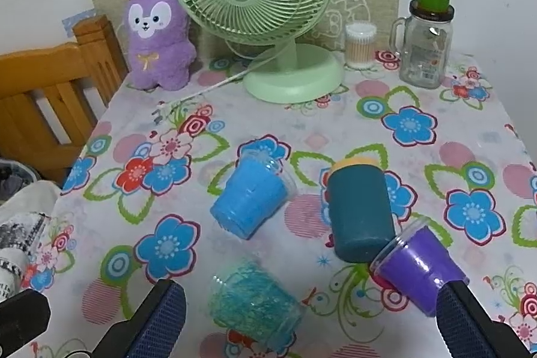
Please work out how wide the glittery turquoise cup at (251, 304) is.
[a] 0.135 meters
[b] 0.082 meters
[b]
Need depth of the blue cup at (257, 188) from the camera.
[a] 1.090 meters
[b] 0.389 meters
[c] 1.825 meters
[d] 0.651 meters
[b]
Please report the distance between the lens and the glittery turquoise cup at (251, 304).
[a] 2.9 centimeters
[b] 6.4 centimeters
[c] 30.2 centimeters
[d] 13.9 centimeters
[c]
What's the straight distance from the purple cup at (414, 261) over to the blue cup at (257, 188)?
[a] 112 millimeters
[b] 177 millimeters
[b]
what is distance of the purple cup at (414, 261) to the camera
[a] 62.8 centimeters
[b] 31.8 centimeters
[b]
